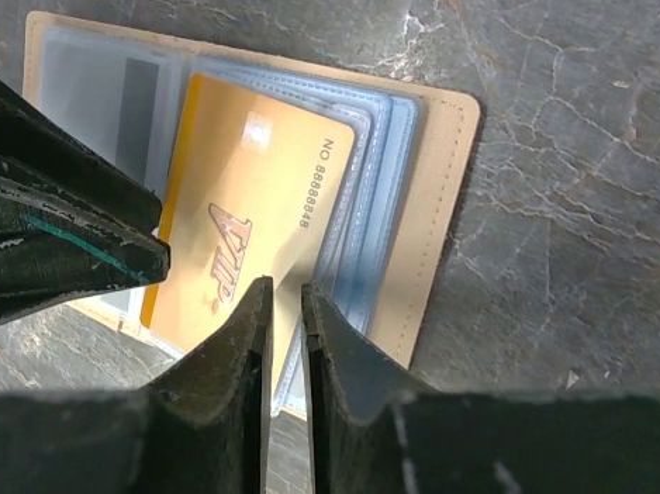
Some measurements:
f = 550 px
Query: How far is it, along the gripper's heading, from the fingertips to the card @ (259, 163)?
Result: Around 3.6 centimeters forward.
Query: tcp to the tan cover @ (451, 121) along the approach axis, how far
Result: I'd say 2.7 centimeters.
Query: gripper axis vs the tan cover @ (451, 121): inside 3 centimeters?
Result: No
